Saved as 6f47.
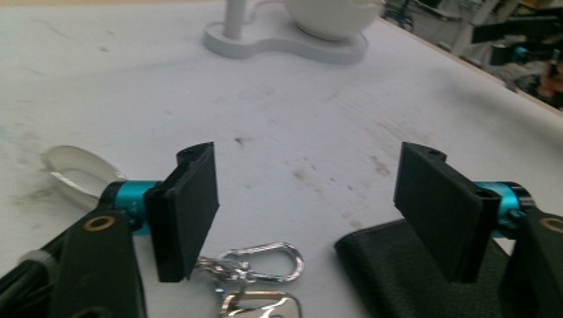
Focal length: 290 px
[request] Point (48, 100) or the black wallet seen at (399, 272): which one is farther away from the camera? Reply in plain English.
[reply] Point (48, 100) is the more distant one.
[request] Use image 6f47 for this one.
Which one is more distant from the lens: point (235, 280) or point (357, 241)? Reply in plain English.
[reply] Point (357, 241), it's more distant.
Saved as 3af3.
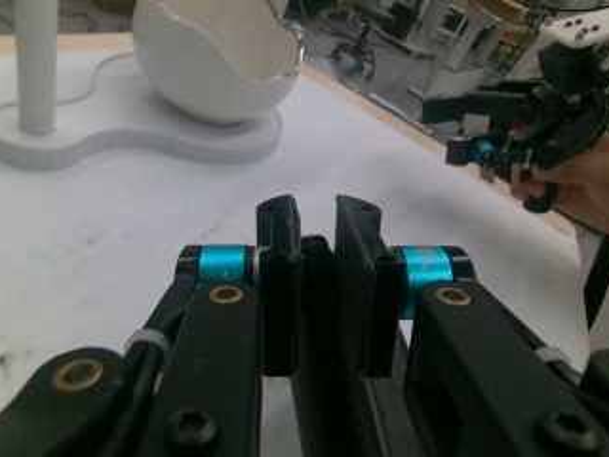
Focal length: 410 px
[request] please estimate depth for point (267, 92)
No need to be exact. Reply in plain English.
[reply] About 31 cm from the camera.
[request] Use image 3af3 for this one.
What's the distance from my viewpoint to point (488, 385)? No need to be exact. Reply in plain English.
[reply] It's roughly 5 cm from the lens.
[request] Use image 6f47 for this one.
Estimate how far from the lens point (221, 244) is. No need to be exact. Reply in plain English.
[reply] 15 cm.
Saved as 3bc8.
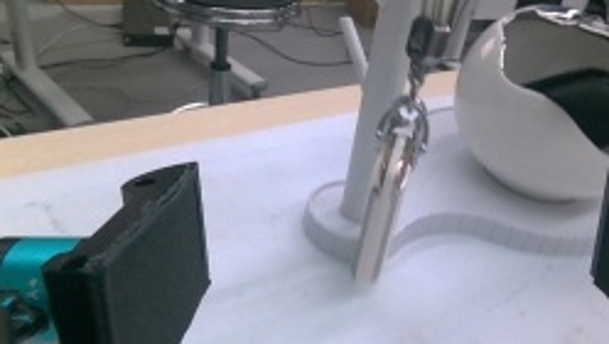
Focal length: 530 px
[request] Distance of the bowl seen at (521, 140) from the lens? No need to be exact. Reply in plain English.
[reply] Looks like 30 cm.
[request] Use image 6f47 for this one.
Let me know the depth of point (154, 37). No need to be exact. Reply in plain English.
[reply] It's 29 cm away.
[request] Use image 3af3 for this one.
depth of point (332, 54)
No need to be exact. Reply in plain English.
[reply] It's roughly 321 cm from the lens.
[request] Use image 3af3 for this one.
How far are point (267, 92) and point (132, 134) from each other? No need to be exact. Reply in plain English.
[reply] About 10 cm.
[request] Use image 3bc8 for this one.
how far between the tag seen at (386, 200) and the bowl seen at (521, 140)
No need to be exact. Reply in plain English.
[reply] It's about 11 cm.
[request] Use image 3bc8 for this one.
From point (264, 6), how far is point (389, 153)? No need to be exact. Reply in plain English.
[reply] About 91 cm apart.
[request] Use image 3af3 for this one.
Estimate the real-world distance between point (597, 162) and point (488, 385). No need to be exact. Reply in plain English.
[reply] 36 cm or so.
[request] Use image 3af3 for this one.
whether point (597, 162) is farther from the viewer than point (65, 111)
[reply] yes
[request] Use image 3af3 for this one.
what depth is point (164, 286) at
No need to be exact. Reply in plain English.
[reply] Maybe 21 cm.
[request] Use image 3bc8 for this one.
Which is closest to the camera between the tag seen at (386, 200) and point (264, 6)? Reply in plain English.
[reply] The tag seen at (386, 200) is closest.
